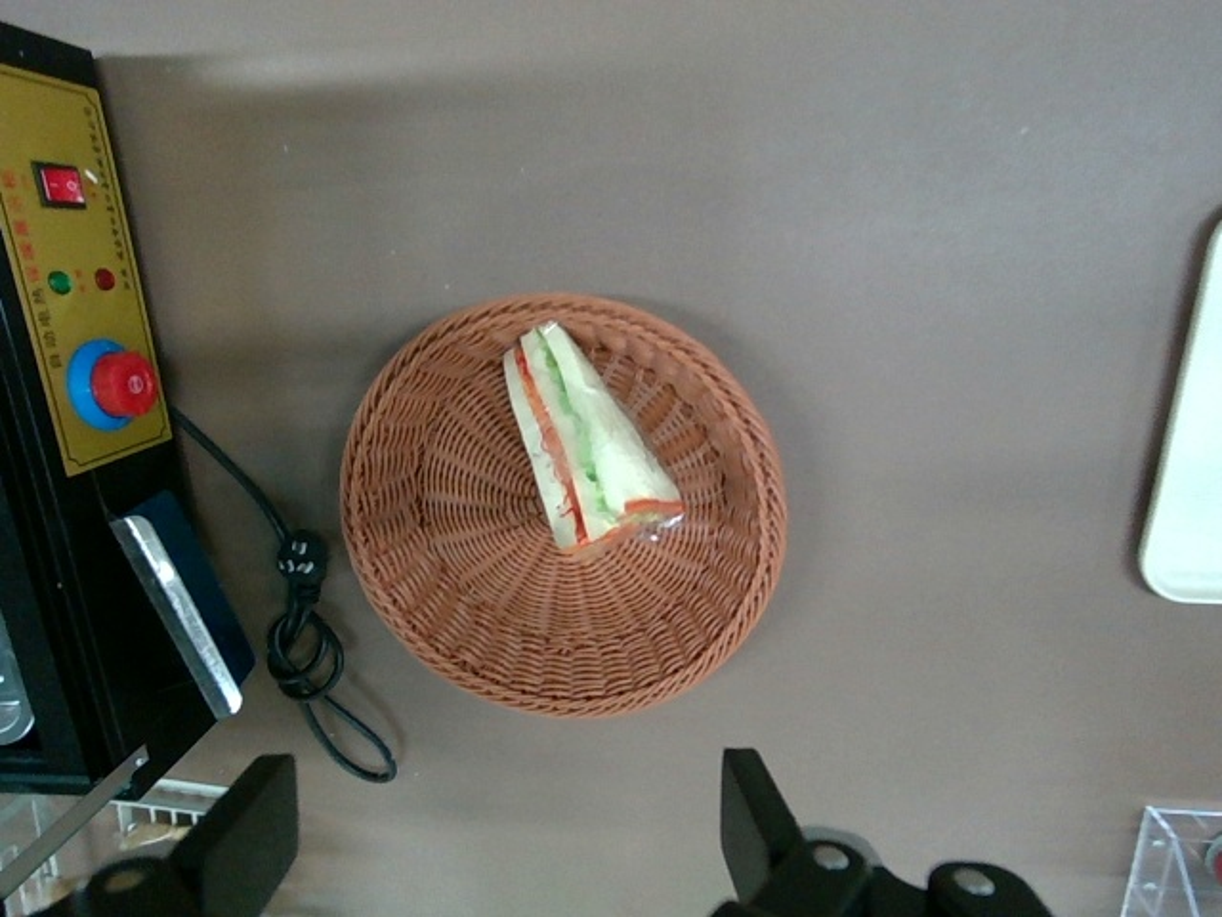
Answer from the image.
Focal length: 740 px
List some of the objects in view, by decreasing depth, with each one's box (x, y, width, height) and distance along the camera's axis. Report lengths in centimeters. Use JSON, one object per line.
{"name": "white wire basket", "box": [0, 779, 227, 138], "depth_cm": 64.4}
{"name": "wicker basket", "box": [342, 294, 445, 422], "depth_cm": 53.9}
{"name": "black and yellow machine", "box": [0, 27, 254, 768], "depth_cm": 47.4}
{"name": "sandwich", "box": [504, 323, 180, 229], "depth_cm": 40.4}

